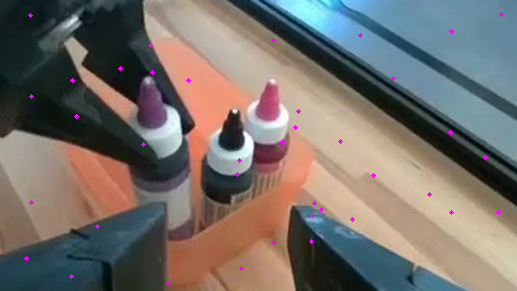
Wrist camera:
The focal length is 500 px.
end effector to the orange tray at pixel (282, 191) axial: 20.0 cm.
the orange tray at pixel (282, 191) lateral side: Right.
